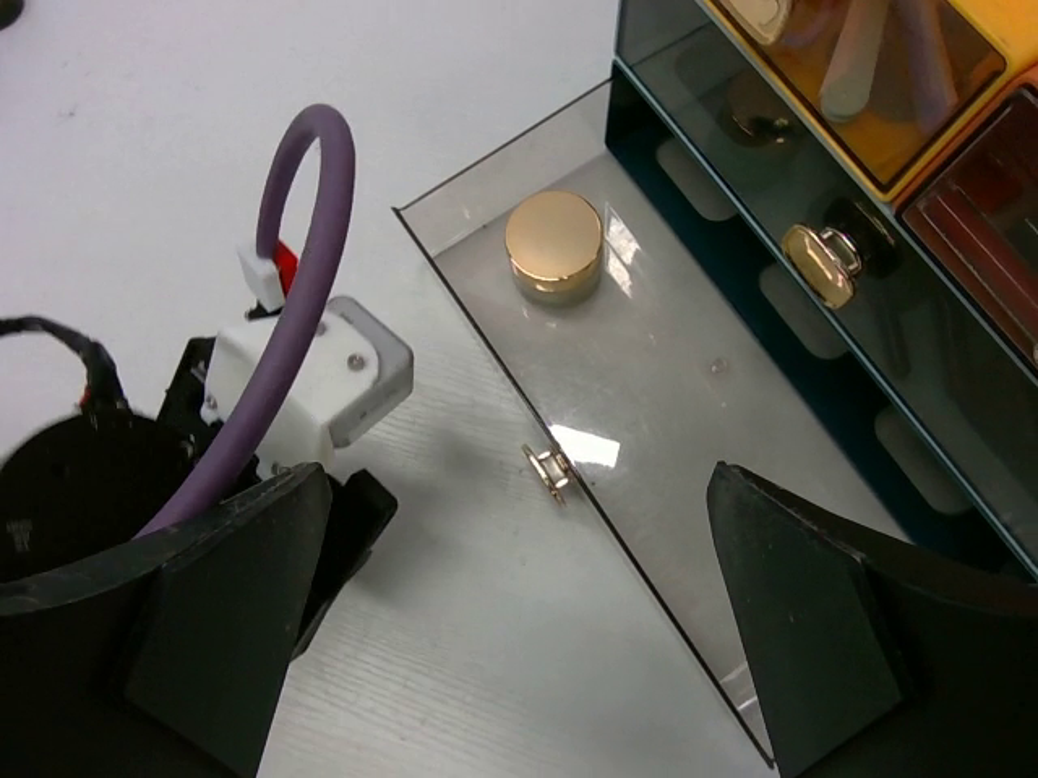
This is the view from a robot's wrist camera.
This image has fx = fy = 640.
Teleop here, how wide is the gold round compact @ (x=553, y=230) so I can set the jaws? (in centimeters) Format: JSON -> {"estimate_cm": 5.3}
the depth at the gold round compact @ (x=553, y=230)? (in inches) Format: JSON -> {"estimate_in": 14.0}
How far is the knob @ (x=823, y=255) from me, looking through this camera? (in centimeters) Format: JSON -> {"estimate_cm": 26.1}
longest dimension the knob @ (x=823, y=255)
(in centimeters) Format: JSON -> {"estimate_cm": 3.6}
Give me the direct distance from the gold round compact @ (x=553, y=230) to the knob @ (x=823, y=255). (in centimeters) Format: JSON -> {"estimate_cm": 14.5}
